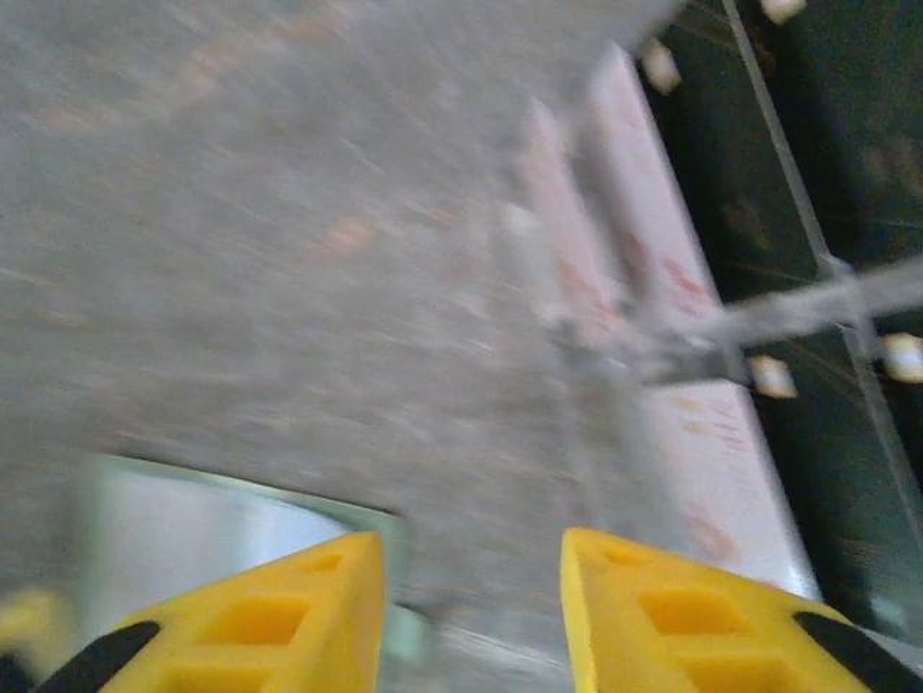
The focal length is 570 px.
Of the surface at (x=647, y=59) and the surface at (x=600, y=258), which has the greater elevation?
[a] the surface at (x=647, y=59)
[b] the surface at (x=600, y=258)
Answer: [a] the surface at (x=647, y=59)
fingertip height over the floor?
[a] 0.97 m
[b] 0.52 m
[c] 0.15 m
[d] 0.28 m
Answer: [c] 0.15 m
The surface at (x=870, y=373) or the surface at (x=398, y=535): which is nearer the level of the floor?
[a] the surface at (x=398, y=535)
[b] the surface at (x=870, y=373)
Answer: [a] the surface at (x=398, y=535)
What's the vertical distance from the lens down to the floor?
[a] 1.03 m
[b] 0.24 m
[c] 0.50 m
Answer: [b] 0.24 m
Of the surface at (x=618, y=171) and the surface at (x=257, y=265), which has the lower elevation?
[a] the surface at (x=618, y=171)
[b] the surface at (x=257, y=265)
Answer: [b] the surface at (x=257, y=265)
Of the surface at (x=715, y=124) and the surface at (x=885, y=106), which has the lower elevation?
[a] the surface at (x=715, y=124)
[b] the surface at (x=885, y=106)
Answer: [a] the surface at (x=715, y=124)
